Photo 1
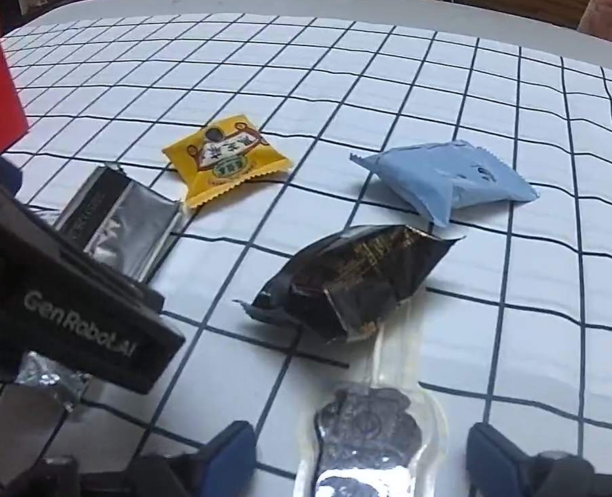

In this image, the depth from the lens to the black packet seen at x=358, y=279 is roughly 16.8 cm.
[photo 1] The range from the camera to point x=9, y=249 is 8.4 cm.
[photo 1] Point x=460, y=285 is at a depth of 20.9 cm.
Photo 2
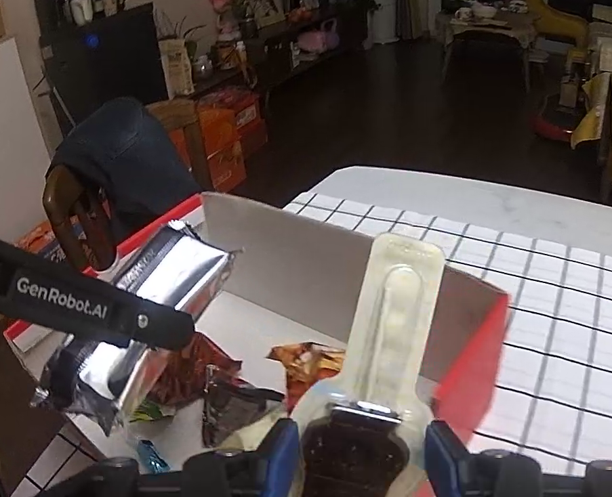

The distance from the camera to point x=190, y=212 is 42.9 cm.
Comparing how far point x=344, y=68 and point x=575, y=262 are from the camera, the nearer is point x=575, y=262.
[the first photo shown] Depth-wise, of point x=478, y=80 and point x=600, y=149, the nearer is point x=600, y=149.
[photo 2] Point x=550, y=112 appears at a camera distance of 245.0 cm.
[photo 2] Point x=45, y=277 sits 13.6 cm from the camera.
